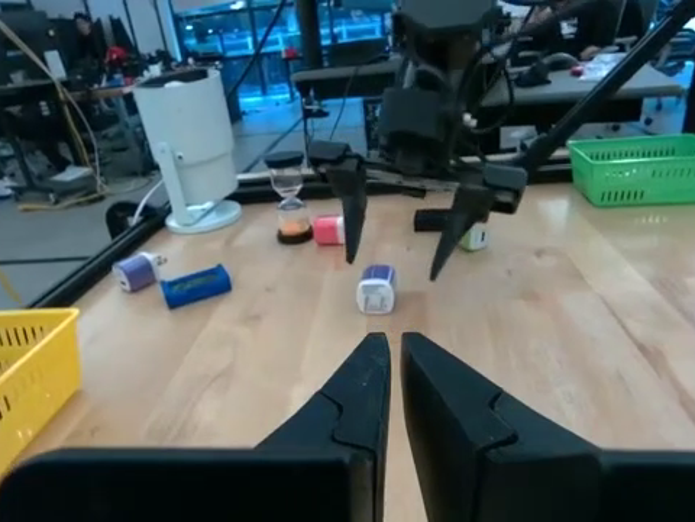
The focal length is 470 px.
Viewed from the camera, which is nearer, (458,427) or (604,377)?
(458,427)

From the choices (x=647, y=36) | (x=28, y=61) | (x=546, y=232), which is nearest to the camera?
(x=546, y=232)

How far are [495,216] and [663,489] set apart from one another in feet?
1.792

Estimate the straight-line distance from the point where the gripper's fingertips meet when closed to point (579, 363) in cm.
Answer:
25.2

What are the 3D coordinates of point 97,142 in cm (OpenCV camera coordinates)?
(-209.4, -98.9, 391.4)

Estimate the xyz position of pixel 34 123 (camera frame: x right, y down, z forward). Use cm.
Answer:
(-243.7, -106.4, 361.9)

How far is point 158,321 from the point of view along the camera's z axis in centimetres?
41.7

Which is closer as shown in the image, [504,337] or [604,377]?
[604,377]

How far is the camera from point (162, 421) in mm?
300

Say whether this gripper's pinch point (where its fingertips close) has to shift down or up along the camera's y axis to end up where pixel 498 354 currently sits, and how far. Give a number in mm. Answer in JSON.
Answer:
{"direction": "down", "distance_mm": 45}

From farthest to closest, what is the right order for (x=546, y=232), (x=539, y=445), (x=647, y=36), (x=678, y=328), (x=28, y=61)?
(x=28, y=61)
(x=647, y=36)
(x=546, y=232)
(x=678, y=328)
(x=539, y=445)

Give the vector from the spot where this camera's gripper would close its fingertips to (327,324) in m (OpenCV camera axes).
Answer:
(-0.026, 0.031, 0.276)

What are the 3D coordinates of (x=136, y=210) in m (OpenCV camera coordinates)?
(-0.287, -0.068, 0.637)

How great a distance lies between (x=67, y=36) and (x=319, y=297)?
13.996ft

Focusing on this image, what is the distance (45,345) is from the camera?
0.969 ft

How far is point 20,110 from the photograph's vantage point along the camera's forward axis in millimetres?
3569

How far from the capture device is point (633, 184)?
0.527 meters

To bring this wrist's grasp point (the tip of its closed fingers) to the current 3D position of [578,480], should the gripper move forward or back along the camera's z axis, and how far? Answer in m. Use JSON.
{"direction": "back", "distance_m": 0.071}

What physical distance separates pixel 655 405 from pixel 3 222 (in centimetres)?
419.1

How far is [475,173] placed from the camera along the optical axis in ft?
1.214

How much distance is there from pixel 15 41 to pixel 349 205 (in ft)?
13.571

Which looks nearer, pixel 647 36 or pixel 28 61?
pixel 647 36

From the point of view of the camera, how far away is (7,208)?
3749 mm

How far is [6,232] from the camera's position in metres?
3.241

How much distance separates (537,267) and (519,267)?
0.017 m

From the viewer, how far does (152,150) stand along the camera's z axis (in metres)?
0.575

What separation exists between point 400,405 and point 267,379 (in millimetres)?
97
